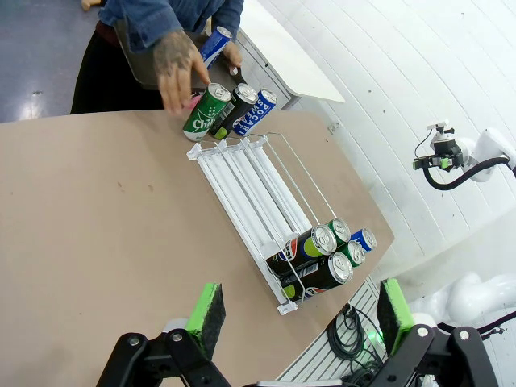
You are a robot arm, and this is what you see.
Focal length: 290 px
1. For this image, determine the depth of the green can at (215, 97). Answer in centimetres. Format: JSON
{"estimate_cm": 53.5}
2. What does the green can at (215, 97) measure across (centimetres)? Format: JSON
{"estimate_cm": 4.8}
3. Calculate the distance from the rack at (266, 214) to the green can at (215, 97). Answer in centimetres. Format: JSON
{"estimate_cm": 26.9}
